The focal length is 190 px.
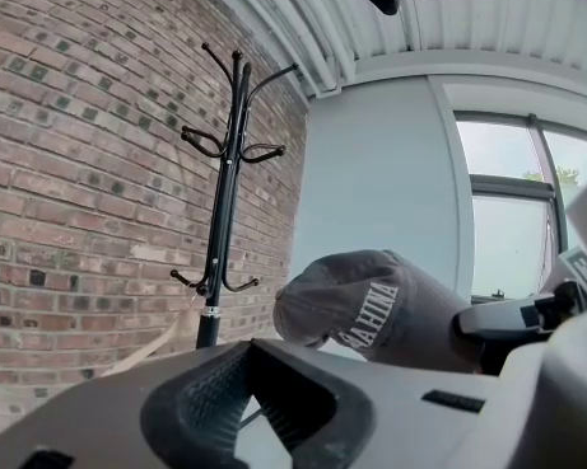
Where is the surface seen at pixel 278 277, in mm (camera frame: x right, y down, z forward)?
(-100, 299, 1303)

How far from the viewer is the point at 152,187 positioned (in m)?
0.52

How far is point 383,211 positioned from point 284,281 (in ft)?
2.85

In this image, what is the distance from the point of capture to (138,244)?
1.580 feet

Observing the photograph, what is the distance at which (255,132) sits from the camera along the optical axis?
101.2 centimetres

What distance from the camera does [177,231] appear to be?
61.7 centimetres

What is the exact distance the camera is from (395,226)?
4.288ft

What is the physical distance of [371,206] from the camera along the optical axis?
1.39 metres

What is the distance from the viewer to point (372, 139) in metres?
1.47

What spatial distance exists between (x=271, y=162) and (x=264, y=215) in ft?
1.16

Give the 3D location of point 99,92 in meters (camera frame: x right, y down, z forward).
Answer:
(-0.542, -0.450, 0.317)

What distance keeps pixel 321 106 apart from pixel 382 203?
1.10 meters

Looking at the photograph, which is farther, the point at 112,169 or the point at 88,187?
the point at 112,169

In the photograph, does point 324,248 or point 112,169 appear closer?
point 112,169

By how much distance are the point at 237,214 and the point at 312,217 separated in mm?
723

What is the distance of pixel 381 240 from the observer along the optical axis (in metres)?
1.32

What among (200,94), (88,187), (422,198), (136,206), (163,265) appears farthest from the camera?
(422,198)

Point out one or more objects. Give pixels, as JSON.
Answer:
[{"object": "cap", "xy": [377, 306]}]
